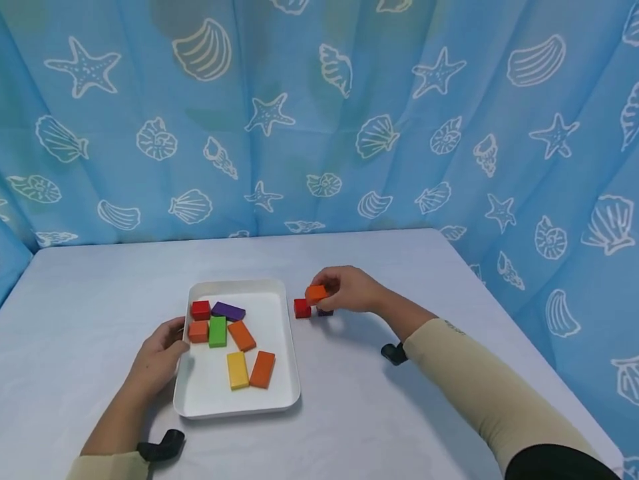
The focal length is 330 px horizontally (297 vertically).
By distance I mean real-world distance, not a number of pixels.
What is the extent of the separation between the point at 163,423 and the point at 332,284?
360 millimetres

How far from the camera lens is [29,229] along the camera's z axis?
66.3 centimetres

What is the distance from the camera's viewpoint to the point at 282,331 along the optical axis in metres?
0.602

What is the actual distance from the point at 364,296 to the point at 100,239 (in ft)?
2.048

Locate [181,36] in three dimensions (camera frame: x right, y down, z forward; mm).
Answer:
(-211, -345, 489)

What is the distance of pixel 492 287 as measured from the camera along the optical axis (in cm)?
85.8

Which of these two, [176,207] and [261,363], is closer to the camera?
[261,363]

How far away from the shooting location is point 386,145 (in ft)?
2.361

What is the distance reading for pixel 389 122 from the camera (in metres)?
0.684

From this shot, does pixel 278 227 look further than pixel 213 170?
Yes

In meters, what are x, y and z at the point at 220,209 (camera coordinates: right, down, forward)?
(-0.232, -0.079, 0.751)

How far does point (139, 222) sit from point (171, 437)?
485mm

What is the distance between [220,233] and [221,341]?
1.061 ft

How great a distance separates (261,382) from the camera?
1.726 feet

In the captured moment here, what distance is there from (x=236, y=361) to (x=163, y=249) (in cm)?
38.4

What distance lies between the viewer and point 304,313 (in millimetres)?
647

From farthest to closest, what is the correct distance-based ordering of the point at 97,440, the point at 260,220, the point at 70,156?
the point at 260,220 > the point at 70,156 > the point at 97,440

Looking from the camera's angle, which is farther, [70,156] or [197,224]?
[197,224]

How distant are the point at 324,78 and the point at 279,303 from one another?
0.467 metres

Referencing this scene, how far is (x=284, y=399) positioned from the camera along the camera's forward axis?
1.685 feet

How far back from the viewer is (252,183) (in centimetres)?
71.3

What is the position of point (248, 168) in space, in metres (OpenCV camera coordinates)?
(-0.146, -0.162, 0.670)

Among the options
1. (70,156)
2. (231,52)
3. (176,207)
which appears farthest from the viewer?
(176,207)
